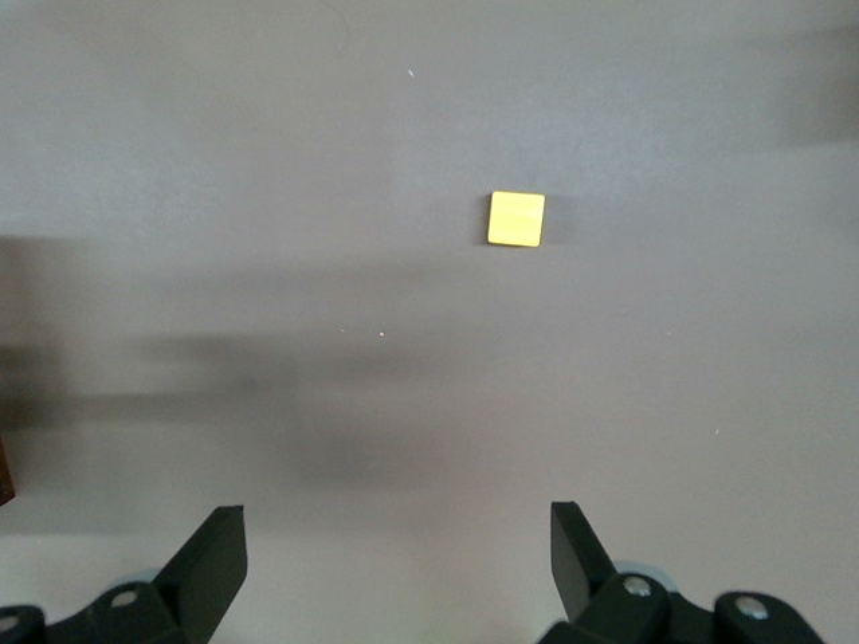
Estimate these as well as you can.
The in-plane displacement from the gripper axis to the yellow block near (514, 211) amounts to 9.3 centimetres to the right and 12.9 centimetres up.
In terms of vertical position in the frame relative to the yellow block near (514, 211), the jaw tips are further down.
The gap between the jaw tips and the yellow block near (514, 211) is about 38.8 centimetres.
